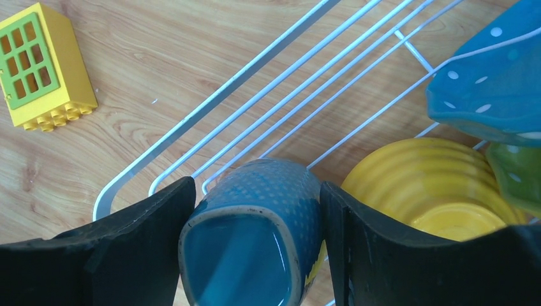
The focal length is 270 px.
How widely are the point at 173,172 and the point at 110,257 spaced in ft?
0.616

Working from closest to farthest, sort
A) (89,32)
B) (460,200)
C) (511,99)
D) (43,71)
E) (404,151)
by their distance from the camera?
(511,99) → (460,200) → (404,151) → (43,71) → (89,32)

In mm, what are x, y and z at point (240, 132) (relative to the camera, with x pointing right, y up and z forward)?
(-24, 16, 242)

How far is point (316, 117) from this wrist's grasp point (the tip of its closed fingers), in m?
0.106

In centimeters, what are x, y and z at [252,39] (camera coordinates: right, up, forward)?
(-1.4, 9.8, 24.1)

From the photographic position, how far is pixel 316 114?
232 millimetres

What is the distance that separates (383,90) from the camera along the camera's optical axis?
223 millimetres

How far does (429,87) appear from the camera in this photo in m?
0.181

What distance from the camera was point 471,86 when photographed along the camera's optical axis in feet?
0.512

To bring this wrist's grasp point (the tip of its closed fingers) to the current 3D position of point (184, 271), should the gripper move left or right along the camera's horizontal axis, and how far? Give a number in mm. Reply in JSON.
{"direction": "left", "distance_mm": 28}

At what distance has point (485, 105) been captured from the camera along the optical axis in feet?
0.405

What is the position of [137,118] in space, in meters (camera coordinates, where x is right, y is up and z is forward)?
(-0.124, 0.032, 0.260)

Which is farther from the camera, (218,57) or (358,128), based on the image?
(218,57)

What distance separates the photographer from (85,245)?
62mm

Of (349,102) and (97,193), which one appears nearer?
(349,102)

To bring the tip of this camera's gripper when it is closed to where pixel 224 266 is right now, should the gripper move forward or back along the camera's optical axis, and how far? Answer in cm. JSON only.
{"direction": "back", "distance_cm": 3.9}

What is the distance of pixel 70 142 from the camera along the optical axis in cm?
27.2

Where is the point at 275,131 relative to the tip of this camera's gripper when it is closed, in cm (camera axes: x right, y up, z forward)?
(1.3, 3.5, 8.8)

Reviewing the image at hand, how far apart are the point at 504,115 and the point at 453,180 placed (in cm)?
6.3

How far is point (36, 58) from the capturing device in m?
0.241

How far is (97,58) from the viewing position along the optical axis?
0.267 m

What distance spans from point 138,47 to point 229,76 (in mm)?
97

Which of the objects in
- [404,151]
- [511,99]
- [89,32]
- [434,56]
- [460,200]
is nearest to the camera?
[511,99]

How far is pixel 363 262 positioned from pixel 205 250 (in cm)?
6.2

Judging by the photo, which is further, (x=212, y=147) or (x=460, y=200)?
(x=212, y=147)

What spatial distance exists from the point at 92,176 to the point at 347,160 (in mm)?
243
